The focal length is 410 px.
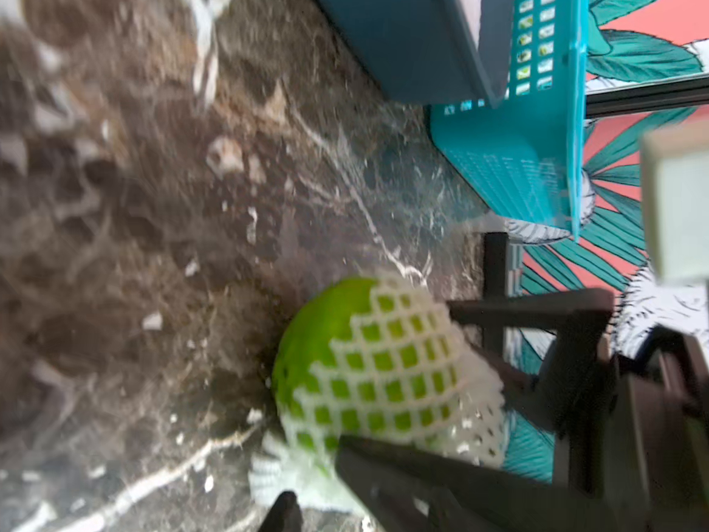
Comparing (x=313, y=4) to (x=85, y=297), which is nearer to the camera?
(x=85, y=297)

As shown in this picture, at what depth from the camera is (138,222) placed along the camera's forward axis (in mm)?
119

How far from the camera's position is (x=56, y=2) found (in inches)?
3.94

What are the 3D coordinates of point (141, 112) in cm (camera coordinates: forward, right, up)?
(11.9, -6.1, 4.1)

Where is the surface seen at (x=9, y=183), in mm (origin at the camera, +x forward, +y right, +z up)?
(92, -76, 17)

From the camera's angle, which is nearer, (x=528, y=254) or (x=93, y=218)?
(x=93, y=218)

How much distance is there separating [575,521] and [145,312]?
122 mm

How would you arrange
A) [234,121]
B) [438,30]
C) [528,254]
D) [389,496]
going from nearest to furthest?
[389,496] < [234,121] < [438,30] < [528,254]

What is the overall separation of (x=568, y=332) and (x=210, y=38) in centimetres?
16.8

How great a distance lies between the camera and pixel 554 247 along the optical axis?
0.723 m

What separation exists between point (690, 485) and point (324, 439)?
0.101 m

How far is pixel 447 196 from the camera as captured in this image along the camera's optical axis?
380 mm

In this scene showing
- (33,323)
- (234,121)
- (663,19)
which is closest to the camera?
(33,323)

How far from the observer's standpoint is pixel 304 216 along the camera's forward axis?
0.188 m

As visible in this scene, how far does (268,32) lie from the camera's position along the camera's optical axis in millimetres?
165

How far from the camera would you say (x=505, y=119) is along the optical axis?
279mm

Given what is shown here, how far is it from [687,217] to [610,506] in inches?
2.43

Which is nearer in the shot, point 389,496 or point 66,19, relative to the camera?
point 66,19

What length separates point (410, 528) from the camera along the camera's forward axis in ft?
0.394

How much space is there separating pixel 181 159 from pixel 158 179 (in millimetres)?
11

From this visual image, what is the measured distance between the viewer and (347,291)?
154 mm

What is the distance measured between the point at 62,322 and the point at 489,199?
438 millimetres

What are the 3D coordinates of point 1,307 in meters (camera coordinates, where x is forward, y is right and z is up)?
(0.091, -0.078, -0.009)
